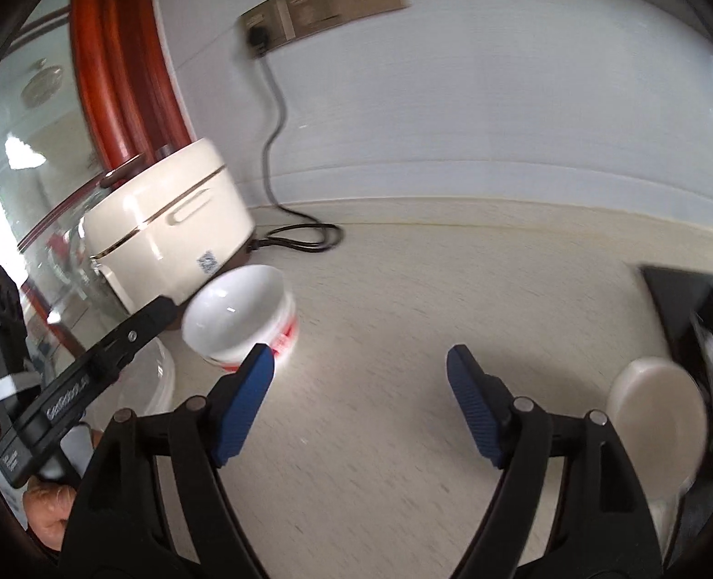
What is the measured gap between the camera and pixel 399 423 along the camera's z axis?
0.20 metres

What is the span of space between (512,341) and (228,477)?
0.29m

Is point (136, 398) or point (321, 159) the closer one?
point (136, 398)

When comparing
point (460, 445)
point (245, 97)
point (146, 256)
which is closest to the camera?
point (460, 445)

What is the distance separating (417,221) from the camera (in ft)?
1.35

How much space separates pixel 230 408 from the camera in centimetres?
7.6

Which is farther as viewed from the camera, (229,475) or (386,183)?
(386,183)

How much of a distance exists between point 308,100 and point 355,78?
0.09 metres

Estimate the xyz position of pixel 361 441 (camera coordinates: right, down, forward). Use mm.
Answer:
(4, 120, 201)

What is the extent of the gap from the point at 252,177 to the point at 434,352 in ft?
1.49

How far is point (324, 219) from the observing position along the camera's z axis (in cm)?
47.7

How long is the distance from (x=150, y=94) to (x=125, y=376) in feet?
1.70

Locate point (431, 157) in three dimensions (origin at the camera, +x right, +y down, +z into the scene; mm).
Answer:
(107, -187, 362)

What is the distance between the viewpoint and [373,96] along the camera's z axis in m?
0.33

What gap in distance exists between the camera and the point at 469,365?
0.306 ft

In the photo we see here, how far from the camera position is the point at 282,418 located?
0.23 meters

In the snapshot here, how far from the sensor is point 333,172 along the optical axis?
1.435 feet

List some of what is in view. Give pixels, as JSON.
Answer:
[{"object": "black power cord", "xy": [302, 236]}]
